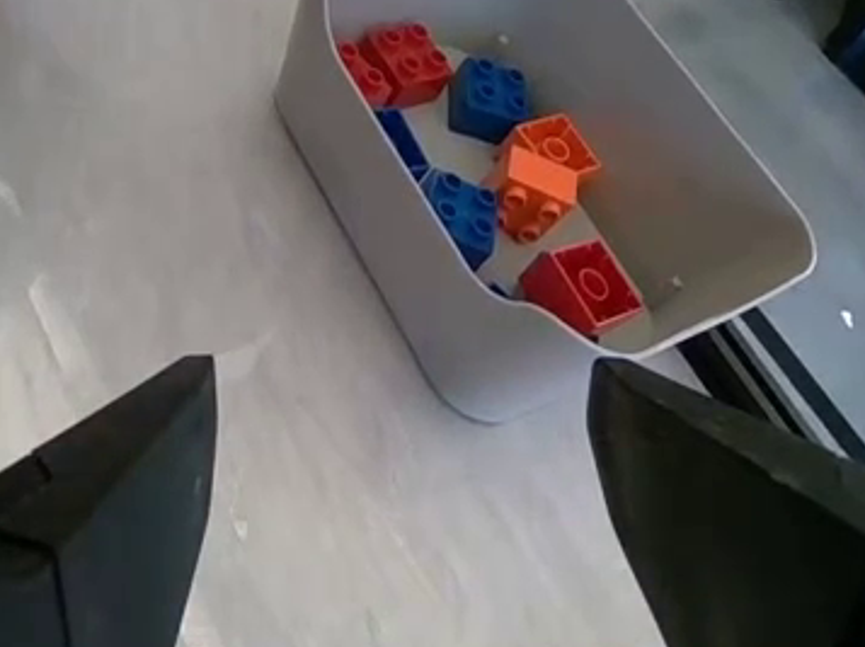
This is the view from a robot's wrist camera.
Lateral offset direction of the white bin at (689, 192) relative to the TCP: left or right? Right.
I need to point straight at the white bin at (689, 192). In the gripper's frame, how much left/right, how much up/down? 0.141 meters right; 0.032 meters down.
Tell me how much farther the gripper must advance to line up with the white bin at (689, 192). 0.223 meters.
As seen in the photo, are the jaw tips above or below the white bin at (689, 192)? Below.
